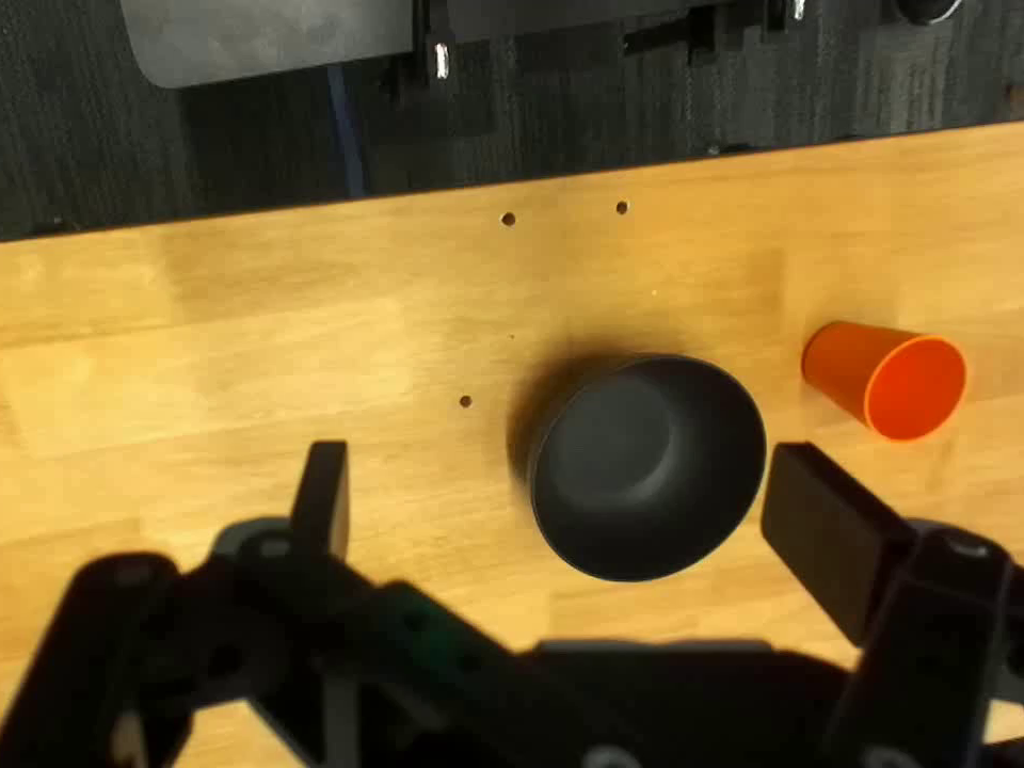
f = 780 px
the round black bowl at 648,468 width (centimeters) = 17
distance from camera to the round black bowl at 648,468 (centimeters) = 60
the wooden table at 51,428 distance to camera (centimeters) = 53
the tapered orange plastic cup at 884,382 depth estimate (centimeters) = 60
